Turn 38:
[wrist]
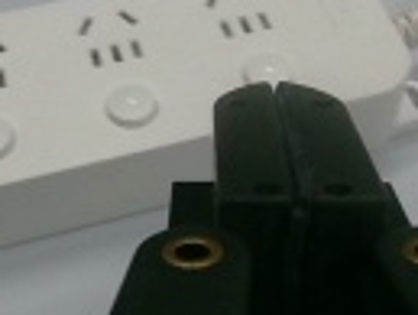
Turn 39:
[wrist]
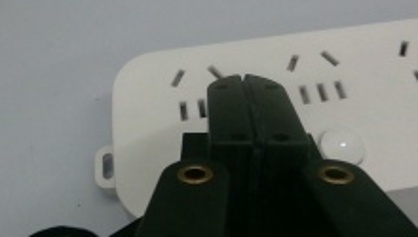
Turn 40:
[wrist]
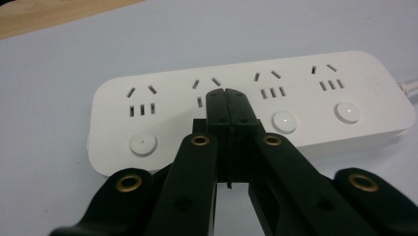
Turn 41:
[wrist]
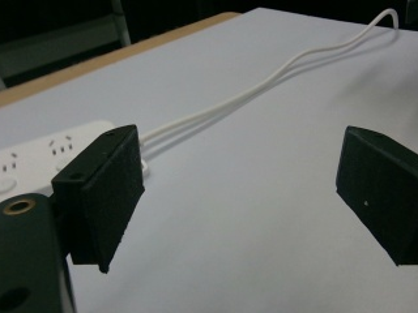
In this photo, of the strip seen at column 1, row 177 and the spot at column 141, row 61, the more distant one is the spot at column 141, row 61.
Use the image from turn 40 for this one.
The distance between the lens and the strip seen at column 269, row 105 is 13.5 centimeters.
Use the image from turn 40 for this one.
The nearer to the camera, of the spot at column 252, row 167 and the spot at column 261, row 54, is the spot at column 252, row 167.
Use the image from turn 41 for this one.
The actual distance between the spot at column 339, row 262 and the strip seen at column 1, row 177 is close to 24.5 centimeters.
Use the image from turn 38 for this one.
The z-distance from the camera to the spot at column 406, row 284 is 7.2 centimeters.
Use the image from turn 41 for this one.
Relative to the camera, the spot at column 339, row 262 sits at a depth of 17.7 centimeters.
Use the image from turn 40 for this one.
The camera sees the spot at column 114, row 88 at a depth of 13.8 centimeters.
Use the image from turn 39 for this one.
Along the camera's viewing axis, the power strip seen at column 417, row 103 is 13.9 centimeters out.
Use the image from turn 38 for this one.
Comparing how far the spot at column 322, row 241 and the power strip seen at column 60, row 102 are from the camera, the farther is the power strip seen at column 60, row 102.
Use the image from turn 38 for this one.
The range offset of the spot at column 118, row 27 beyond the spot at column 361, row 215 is 14.4 centimeters.
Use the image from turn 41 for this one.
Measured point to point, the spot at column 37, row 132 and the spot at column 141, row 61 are 20.3 centimeters apart.
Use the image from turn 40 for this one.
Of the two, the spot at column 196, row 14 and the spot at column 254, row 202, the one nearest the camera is the spot at column 254, row 202.
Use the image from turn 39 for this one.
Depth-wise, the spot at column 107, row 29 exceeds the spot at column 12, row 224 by 5.2 centimeters.
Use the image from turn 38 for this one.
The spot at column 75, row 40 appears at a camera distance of 22.2 centimeters.
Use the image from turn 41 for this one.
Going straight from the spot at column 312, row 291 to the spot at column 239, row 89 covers 26.0 centimeters.
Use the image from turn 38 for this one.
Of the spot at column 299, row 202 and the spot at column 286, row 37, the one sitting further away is the spot at column 286, row 37.
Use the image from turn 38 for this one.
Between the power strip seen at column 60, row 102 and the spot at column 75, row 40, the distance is 2.5 centimeters.
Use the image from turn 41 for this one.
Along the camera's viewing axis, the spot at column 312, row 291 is 16.5 centimeters out.
